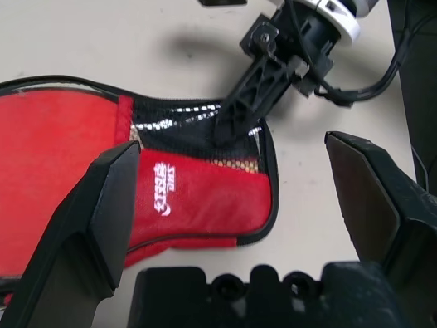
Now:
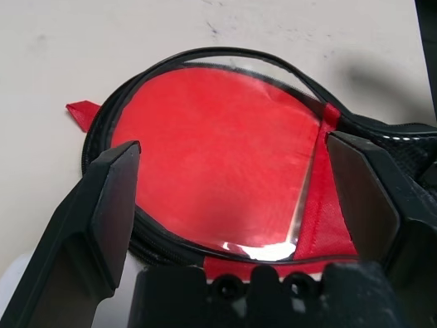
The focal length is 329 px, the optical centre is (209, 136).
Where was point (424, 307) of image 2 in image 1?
on the gripper
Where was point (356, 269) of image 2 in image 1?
on the gripper
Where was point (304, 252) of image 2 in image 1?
hidden
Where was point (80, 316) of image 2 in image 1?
on the gripper
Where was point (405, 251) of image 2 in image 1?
on the gripper
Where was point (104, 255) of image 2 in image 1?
on the gripper
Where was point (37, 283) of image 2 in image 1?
on the gripper
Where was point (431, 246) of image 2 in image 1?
on the gripper
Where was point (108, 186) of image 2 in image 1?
on the gripper
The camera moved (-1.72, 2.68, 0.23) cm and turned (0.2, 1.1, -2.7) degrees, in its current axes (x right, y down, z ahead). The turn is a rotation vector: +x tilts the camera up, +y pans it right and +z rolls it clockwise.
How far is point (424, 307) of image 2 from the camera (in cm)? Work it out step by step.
In image 1: it moves with the camera, so can't triangulate
Depth by eye ≈ 7.2 cm
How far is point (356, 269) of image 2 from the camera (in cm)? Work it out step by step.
In image 1: it moves with the camera, so can't triangulate
Depth by eye ≈ 6.3 cm
